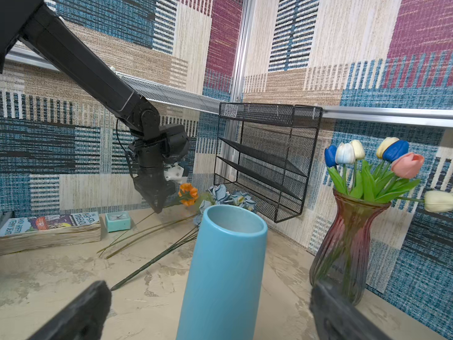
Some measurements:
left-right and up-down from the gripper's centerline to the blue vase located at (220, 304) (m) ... 0.012 to the right, 0.114 down
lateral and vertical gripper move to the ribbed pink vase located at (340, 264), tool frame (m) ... 0.269 to the right, 0.254 down
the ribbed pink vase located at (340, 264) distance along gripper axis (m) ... 0.240
